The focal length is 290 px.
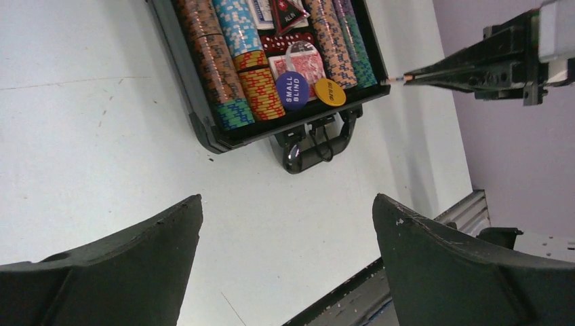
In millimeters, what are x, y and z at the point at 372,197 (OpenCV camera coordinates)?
(139, 58, 490)

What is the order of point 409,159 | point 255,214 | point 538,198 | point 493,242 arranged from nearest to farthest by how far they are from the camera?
point 255,214 < point 493,242 < point 409,159 < point 538,198

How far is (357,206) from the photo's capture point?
463 millimetres

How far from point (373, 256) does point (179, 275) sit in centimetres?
41.6

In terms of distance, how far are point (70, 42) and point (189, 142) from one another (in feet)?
0.436

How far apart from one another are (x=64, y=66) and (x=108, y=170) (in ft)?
0.315

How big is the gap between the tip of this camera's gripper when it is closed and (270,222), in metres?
0.220

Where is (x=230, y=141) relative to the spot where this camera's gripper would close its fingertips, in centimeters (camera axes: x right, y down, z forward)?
(-5.6, -4.0, 13.5)

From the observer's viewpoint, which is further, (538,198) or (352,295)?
(538,198)

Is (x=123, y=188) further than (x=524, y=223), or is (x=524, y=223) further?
(x=524, y=223)

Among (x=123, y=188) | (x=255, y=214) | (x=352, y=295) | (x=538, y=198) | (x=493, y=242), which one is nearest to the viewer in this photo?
(x=123, y=188)

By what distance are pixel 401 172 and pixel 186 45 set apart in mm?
436

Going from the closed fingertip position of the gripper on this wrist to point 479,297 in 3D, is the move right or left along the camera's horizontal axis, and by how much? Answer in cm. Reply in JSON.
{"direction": "right", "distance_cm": 4.5}

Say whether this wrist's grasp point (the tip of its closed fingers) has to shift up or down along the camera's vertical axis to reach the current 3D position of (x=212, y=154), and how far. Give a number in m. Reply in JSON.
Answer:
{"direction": "up", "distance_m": 0.029}

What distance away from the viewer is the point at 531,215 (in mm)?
709

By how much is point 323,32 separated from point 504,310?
407 mm

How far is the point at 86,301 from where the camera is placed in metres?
0.064

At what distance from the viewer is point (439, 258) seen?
83 millimetres

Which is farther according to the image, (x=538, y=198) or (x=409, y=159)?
(x=538, y=198)

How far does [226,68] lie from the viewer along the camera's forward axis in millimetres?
295

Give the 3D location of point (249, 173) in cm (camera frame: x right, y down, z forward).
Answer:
(-4.9, 1.2, 35.1)

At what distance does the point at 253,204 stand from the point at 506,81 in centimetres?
28.1

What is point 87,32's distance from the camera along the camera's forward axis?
0.862 feet

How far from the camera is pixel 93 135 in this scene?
25.7 cm

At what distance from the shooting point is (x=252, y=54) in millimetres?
318

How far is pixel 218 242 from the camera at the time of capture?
31.8 centimetres

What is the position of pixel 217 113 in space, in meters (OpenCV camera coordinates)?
(-0.073, -0.050, 0.295)
